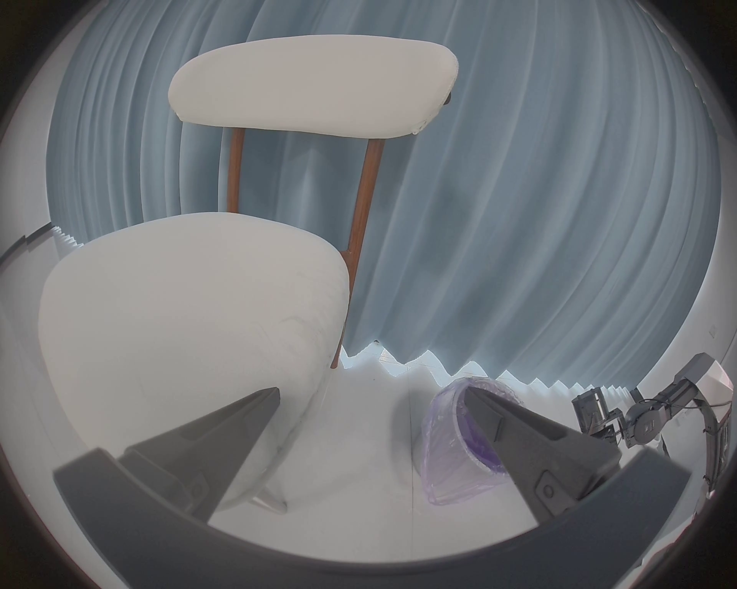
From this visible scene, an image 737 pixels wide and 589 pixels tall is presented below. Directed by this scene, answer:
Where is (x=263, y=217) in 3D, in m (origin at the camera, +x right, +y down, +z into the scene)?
(-0.289, -0.217, 0.488)

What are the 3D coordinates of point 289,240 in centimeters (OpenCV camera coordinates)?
(-10.7, -7.5, 25.6)

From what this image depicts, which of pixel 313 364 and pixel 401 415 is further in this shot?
pixel 401 415

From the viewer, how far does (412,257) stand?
506 mm

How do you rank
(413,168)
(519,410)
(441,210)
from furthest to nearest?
(441,210) → (413,168) → (519,410)

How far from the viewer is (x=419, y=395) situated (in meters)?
0.610

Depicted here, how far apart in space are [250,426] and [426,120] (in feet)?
1.007

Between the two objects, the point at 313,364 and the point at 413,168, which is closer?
the point at 313,364

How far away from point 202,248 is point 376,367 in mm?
611

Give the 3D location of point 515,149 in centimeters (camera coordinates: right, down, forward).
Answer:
(35.2, -35.0, 33.6)

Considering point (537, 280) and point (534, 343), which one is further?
point (534, 343)

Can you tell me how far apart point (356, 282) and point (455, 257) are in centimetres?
25.1

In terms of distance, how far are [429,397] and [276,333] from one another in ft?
2.101

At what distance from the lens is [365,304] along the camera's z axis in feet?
1.714

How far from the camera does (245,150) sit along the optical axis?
33.0cm

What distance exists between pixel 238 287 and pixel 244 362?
0.078 meters

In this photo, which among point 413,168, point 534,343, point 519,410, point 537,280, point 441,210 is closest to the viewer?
point 519,410

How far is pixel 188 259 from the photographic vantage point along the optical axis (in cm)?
16.5

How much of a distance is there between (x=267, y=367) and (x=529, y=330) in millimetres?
787

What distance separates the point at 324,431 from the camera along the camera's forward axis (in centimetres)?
46.1

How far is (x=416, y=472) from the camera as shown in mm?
400

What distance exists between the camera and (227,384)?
87 millimetres

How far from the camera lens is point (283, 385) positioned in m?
0.099
